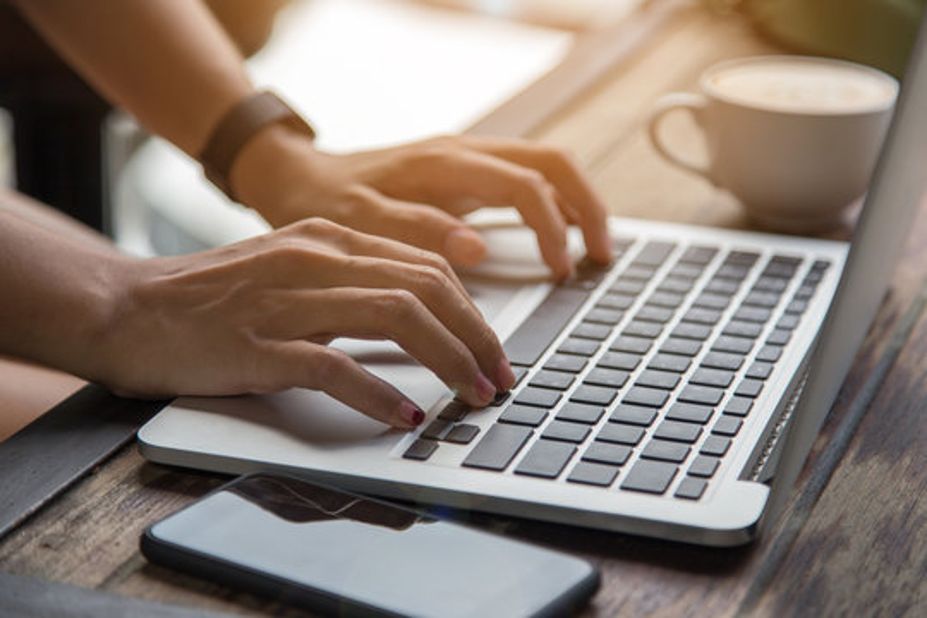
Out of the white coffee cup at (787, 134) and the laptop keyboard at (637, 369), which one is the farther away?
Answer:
It would be the white coffee cup.
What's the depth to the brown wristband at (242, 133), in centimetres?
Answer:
About 106.8 cm from the camera.
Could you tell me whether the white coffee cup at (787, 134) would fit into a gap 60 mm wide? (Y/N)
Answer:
N.
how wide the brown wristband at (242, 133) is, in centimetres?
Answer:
It measures about 1.9 cm.
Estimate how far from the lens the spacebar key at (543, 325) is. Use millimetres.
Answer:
I'd say 873 mm.
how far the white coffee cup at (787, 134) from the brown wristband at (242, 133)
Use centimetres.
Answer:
Straight line: 30.0 cm.
